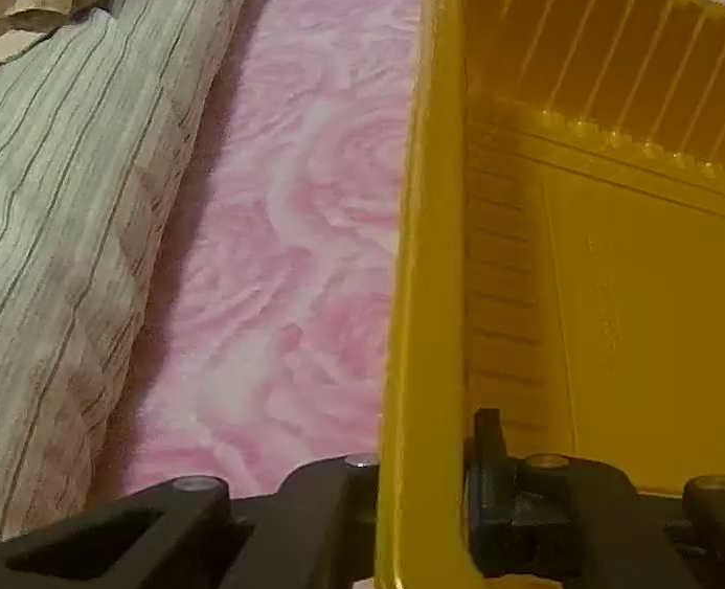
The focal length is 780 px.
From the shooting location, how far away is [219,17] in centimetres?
50.9

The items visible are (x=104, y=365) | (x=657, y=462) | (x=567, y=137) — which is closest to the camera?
(x=657, y=462)

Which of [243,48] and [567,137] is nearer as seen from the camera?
[567,137]

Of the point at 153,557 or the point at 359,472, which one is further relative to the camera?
the point at 359,472

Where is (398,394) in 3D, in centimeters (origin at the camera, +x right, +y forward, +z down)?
(0.5, 11.8, 1.5)

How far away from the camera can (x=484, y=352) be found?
202 millimetres

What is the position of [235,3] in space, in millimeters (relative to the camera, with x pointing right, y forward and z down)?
(-98, 549, -214)

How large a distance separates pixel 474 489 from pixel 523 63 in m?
0.205

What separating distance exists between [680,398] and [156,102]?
1.015 feet

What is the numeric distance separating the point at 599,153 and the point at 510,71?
4.5cm

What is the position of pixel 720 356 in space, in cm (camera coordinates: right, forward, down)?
(10.9, 22.2, 2.0)

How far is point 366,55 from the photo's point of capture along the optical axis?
1.646ft

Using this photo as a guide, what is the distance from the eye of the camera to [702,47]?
264 millimetres

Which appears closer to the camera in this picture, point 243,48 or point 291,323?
point 291,323

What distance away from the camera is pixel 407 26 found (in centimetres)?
51.8

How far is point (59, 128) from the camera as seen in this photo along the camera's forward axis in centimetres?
36.1

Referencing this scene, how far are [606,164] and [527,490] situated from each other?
0.196 m

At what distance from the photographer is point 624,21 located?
10.24 inches

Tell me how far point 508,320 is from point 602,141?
10.7 centimetres

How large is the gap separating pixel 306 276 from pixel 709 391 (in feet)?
0.661

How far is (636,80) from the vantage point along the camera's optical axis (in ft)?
0.898

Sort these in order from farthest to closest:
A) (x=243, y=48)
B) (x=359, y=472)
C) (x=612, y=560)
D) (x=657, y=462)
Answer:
(x=243, y=48), (x=657, y=462), (x=359, y=472), (x=612, y=560)

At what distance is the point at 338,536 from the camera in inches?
3.41
